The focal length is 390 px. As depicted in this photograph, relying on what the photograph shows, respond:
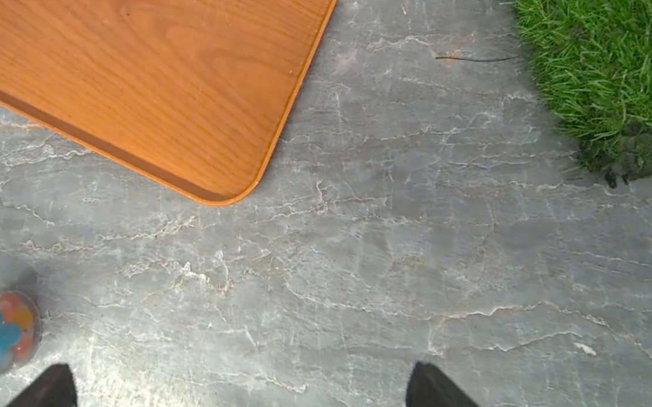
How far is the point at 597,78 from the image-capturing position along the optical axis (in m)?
0.292

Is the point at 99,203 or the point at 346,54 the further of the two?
the point at 346,54

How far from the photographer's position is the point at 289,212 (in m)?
0.291

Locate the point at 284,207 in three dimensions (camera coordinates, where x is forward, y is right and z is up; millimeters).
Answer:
(291, -33, -2)

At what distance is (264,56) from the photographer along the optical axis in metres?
0.298

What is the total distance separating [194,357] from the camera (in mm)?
272

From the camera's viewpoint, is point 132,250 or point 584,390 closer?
point 132,250

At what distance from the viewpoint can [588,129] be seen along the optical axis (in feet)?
0.991

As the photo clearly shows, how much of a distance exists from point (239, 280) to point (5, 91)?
244 millimetres

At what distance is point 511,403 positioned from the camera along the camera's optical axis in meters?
0.298

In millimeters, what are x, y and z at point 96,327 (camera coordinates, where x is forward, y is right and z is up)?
(264, -168, -86)

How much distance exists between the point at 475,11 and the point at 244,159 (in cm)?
20.9

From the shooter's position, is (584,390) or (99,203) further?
(584,390)

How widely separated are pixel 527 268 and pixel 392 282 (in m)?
0.090

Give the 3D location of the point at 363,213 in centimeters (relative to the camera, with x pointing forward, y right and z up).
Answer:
(29.8, 2.4, -0.5)

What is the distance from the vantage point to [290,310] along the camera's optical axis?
28.4 cm

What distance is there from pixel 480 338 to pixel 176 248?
0.216 meters

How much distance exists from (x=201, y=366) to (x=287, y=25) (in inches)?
9.79

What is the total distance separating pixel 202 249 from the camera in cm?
28.0

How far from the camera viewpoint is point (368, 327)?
29.0cm

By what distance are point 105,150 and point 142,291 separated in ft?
0.350
